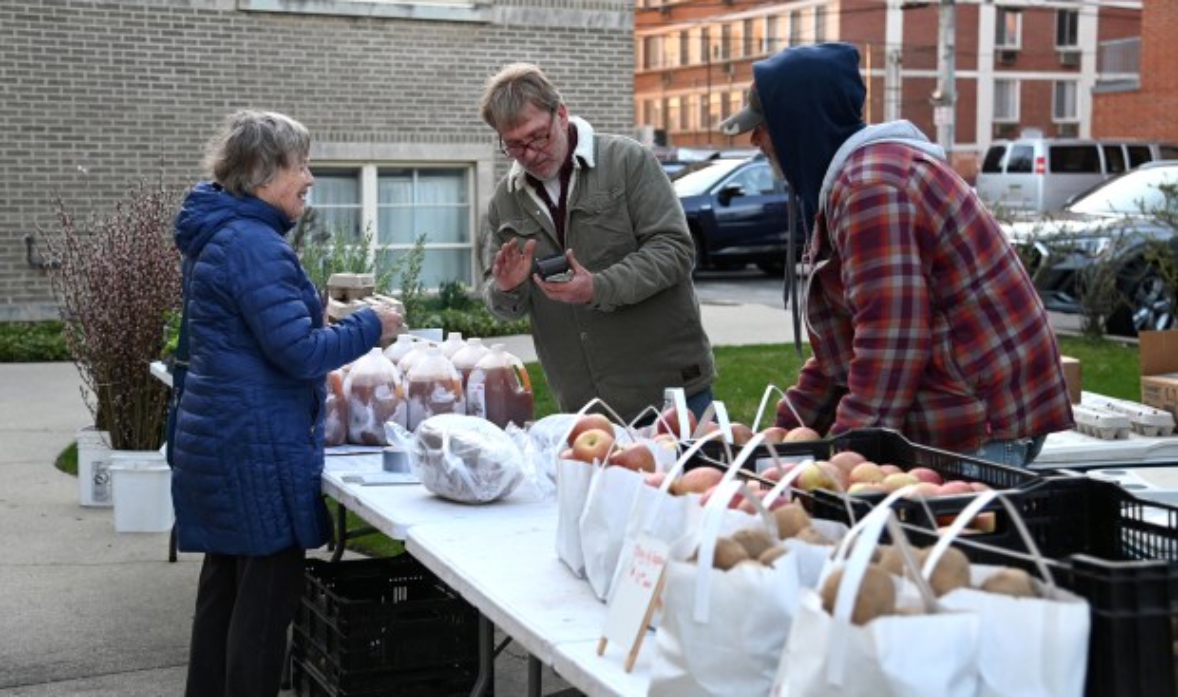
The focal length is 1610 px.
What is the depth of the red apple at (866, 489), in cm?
273.6
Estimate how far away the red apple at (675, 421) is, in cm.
384.6
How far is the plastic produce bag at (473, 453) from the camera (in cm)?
406.2
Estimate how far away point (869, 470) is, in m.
2.90
